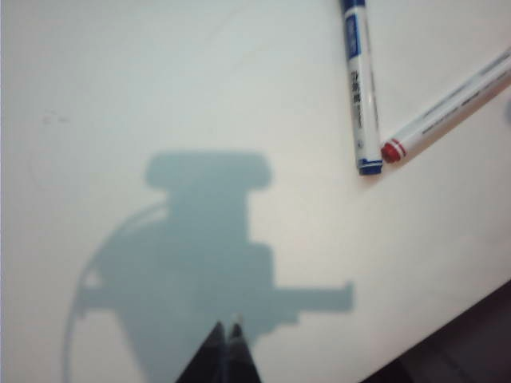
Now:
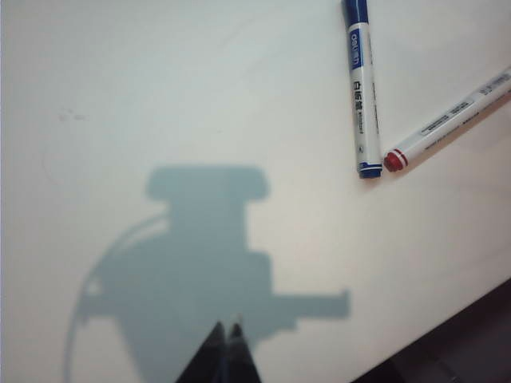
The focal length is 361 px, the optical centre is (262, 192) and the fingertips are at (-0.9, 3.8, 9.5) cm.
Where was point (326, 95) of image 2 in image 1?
[322, 88]
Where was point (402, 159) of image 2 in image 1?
[399, 150]
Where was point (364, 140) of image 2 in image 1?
[363, 134]
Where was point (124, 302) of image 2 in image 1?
[123, 295]
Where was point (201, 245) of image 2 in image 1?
[202, 236]
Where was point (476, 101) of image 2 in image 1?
[474, 83]
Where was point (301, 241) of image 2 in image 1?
[302, 234]
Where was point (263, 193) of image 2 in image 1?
[265, 181]
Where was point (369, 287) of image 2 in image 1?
[373, 281]
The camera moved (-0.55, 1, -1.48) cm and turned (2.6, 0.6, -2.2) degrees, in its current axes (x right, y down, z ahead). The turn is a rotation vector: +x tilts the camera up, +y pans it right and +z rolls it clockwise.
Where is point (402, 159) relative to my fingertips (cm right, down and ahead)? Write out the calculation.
In image 1: (399, 150)
Lens distortion: small
Corrected for the turn = (399, 150) rotated by (-2.6, -0.6, 2.2) degrees = (395, 172)
Parallax in y = 172 - 159 = 13 px
Pixels from centre = 172 - 192 = -20 px
Depth = (focal length · move down - pixels from centre · move ahead) / parallax = (361 · 1 - (-20) · (-1.48)) / 13 = (361 - 29.6) / 13 = 331.4 / 13 = 25.5 cm
Right of the camera = (x - centre x) · depth / focal length = (402 - 262) · 25.5 / 361 = 9.9 cm
Down from the camera = (y - centre y) · depth / focal length = (159 - 192) · 25.5 / 361 = -2.3 cm
From the fingertips = (right, down, depth) - fingertips = (9.9, -2.3, 25.5) - (-0.9, 3.8, 9.5) = (10.8, -6.1, 16.0) cm
Between the fingers? no
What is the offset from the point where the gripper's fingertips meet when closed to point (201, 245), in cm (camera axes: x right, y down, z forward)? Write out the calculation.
In image 1: (202, 236)
Lens distortion: small
Corrected for the turn = (202, 236) rotated by (-2.6, -0.6, 2.2) degrees = (196, 250)
Parallax in x = 196 - 201 = -5 px, too small to triangulate
Depth by eye ≈ 27.3 cm
Right of the camera = (x - centre x) · depth / focal length = (201 - 262) · 27.3 / 361 = -4.6 cm
Down from the camera = (y - centre y) · depth / focal length = (245 - 192) · 27.3 / 361 = 4.0 cm
From the fingertips = (right, down, depth) - fingertips = (-4.6, 4.0, 27.3) - (-0.9, 3.8, 9.5) = (-3.7, 0.2, 17.8) cm
Between the fingers? no
